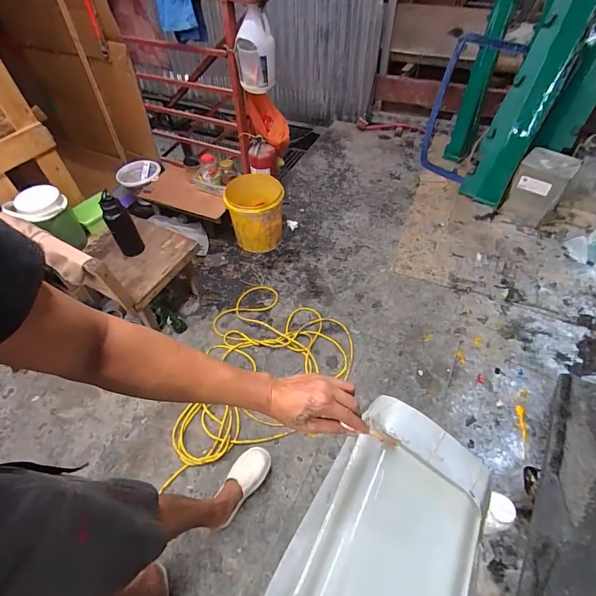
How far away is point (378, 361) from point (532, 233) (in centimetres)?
115.3

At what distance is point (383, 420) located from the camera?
0.60 meters

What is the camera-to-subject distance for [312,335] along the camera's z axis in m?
1.52

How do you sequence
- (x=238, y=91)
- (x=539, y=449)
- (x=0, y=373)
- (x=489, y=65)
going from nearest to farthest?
(x=539, y=449)
(x=0, y=373)
(x=238, y=91)
(x=489, y=65)

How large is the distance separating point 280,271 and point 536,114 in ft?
5.09

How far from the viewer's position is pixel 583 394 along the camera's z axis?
3.399ft

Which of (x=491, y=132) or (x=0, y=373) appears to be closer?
(x=0, y=373)

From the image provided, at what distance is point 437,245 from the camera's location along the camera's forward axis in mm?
1844

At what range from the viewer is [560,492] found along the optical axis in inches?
32.20

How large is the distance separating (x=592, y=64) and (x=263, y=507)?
241.2 centimetres

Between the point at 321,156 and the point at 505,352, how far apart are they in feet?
5.97

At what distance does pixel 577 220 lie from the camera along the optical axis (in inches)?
74.13

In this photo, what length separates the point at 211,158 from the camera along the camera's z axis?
74.75 inches

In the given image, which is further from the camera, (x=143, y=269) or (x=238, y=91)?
(x=238, y=91)

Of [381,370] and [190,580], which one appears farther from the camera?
[381,370]

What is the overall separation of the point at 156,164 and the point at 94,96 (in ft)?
1.64

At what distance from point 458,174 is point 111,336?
89.10 inches

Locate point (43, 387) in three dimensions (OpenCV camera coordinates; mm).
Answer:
(-1025, 359, 1394)

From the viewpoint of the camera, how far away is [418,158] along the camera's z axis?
2.41 m

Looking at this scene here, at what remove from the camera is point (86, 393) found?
138.2 centimetres

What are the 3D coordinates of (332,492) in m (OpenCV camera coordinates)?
(0.060, 0.342, 0.622)

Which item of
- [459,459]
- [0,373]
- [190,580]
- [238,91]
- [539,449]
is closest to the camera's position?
[459,459]

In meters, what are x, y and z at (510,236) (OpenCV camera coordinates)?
(1.116, -0.327, 1.846)
